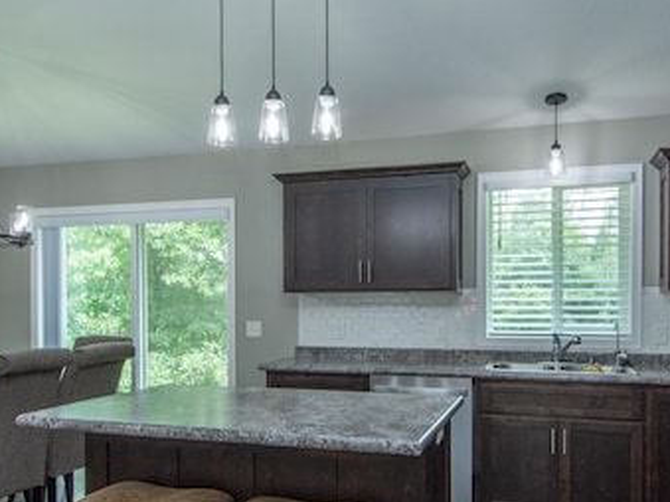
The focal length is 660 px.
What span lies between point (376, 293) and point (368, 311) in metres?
0.14

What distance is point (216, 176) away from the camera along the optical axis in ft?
16.4

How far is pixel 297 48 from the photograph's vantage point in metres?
3.67

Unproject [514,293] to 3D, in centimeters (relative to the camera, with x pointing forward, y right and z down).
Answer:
(428, 117, 29)

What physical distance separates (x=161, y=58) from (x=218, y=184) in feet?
4.29

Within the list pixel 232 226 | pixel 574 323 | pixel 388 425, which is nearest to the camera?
pixel 388 425

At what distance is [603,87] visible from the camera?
382cm

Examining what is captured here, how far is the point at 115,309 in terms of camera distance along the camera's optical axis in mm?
5314

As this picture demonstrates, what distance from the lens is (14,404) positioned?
3.05 metres

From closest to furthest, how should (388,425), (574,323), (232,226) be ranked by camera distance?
(388,425), (574,323), (232,226)

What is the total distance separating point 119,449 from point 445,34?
2.52m

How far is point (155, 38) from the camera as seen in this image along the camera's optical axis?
3.66m

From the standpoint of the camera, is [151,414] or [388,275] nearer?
[151,414]

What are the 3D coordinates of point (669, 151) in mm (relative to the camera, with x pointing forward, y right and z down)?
(3739, 1858, -544)

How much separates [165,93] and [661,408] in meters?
3.43

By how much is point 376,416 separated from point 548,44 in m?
2.27

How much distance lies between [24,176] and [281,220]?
232cm

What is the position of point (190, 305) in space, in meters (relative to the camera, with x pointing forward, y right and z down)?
(5.13, -1.14, 0.44)

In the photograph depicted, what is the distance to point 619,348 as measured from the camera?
402 centimetres

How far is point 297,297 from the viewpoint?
4.75m

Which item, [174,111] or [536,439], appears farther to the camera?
[174,111]

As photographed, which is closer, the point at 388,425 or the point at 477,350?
the point at 388,425

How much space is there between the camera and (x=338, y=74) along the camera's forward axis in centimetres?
386
